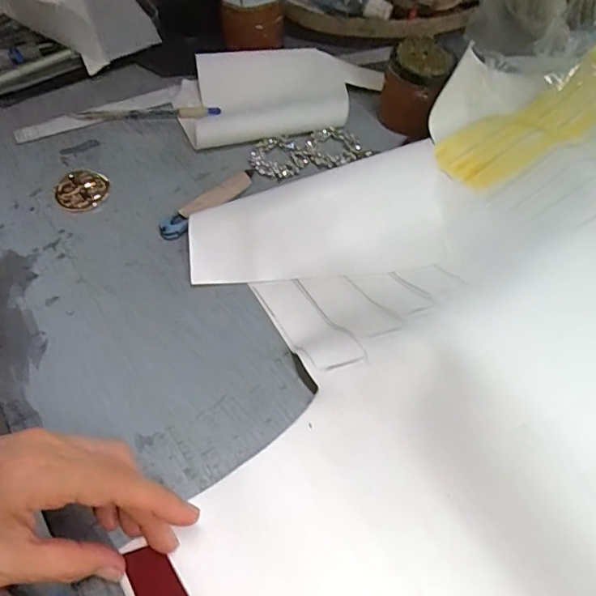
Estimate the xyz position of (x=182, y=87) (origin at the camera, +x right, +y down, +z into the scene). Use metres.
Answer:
(-0.115, -0.210, 0.502)

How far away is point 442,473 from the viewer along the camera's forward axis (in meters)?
0.304

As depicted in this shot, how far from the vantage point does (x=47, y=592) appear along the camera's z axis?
1.330ft

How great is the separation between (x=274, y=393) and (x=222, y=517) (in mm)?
84

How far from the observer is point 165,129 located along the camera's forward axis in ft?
1.610

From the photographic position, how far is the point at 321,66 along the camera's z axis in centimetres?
50.8

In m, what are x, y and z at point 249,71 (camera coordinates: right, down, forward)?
(-0.049, -0.227, 0.506)

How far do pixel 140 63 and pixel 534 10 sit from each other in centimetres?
42.4

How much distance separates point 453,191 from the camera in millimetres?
411

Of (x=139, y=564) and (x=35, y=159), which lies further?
(x=35, y=159)

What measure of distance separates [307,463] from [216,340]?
0.112 metres

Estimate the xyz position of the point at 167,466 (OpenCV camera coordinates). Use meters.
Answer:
(-0.083, 0.107, 0.321)

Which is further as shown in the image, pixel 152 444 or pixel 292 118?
pixel 292 118

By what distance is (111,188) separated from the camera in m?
0.450

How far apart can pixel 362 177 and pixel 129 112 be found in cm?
24.3

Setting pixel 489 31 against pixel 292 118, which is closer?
pixel 292 118

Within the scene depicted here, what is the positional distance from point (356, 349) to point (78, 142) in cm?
34.0

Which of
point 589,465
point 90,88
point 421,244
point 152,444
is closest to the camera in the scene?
point 589,465

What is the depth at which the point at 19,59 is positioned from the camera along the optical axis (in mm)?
519

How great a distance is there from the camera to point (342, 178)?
16.32 inches

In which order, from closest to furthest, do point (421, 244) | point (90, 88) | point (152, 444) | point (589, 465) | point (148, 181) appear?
1. point (589, 465)
2. point (152, 444)
3. point (421, 244)
4. point (148, 181)
5. point (90, 88)

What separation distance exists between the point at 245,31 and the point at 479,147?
0.260 m

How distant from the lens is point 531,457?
29.0 centimetres
